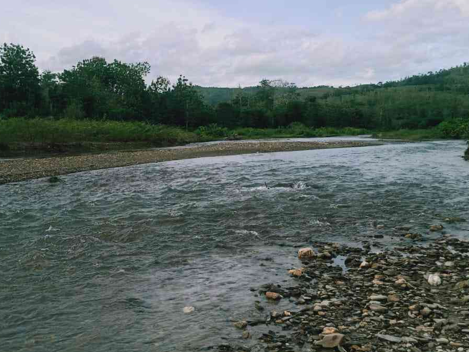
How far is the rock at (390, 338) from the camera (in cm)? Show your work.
Opposite edges: (375, 335), (402, 341)
True size ≈ 37.0 cm
Apparent size = sqrt((402 - 375)^2 + (341 - 335)^2) = 28 px
Focal length ≈ 400 px
Depth = focal length * true size / apparent size = 400 * 37.0 / 28 = 528.6 cm
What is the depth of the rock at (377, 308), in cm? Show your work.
Opposite edges: (368, 305), (386, 311)
True size ≈ 29.8 cm
Apparent size = sqrt((386 - 368)^2 + (311 - 305)^2) = 19 px
Depth = focal length * true size / apparent size = 400 * 29.8 / 19 = 627.4 cm
